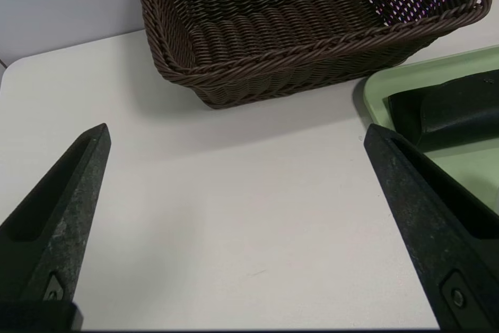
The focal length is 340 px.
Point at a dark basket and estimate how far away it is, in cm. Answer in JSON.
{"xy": [305, 18], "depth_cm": 42.3}
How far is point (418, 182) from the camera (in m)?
0.089
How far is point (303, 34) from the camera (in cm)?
41.2
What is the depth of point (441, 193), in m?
0.088
